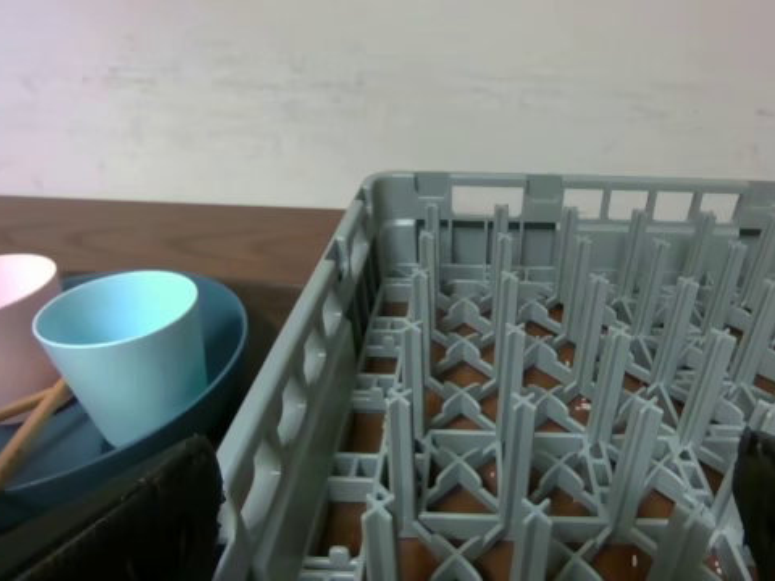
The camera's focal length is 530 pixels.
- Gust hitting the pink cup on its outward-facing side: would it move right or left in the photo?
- right
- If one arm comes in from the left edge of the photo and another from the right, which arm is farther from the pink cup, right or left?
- right
